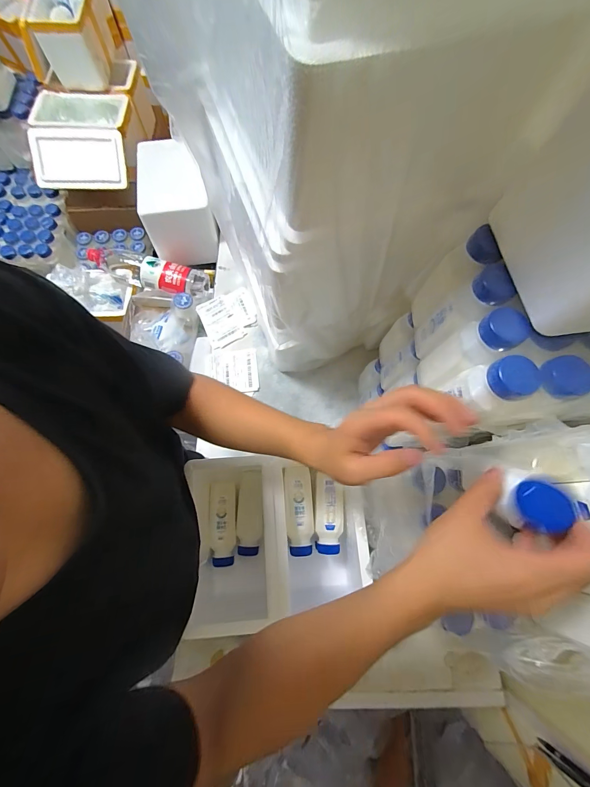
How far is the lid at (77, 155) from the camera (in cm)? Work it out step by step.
Edge pixels: (31, 160), (125, 160)
Actual span: about 27.1 cm
Span in pixels = 125 - 31 = 94 px
Focal length: about 310 px
Depth = focal length * actual span / span in pixels = 310 * 27.1 / 94 = 89.4 cm
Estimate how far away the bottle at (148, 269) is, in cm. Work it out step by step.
Edge pixels: (86, 258), (210, 284)
Actual span: about 35.4 cm
Span in pixels = sqrt((210 - 86)^2 + (284 - 258)^2) = 127 px
Depth = focal length * actual span / span in pixels = 310 * 35.4 / 127 = 86.4 cm
